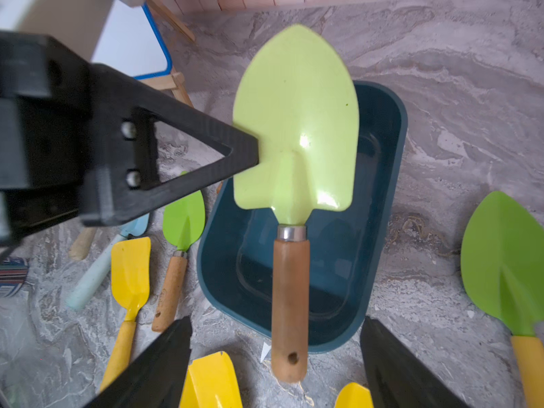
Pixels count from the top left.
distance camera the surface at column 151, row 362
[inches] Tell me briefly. The range from the camera to the surface at column 151, row 362 is 2.8 inches.
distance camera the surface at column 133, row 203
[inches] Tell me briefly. The range from the camera to the surface at column 133, row 203 is 4.2 inches.
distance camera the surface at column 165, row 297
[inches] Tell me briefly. The range from the camera to the surface at column 165, row 297 is 10.8 inches.
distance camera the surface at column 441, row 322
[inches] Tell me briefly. The range from the camera to the surface at column 441, row 322 is 8.2 inches.
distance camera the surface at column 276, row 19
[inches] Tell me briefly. The range from the camera to the surface at column 276, row 19 is 16.3 inches.
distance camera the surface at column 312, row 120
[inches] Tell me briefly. The range from the camera to the surface at column 312, row 120 is 5.4 inches.
